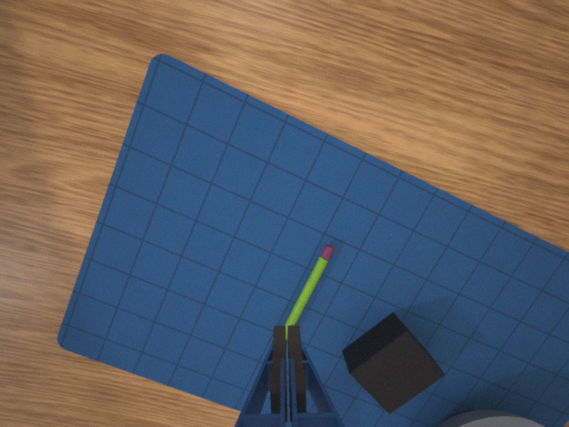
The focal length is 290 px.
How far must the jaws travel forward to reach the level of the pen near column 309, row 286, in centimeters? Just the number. 11.4
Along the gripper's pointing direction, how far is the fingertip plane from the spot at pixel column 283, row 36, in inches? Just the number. 5.1
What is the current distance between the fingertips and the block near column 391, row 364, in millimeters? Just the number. 163
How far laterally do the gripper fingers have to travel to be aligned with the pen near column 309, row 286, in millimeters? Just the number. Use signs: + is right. 23
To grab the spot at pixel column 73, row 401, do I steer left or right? left
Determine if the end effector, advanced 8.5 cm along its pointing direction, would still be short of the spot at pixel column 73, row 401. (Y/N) Y
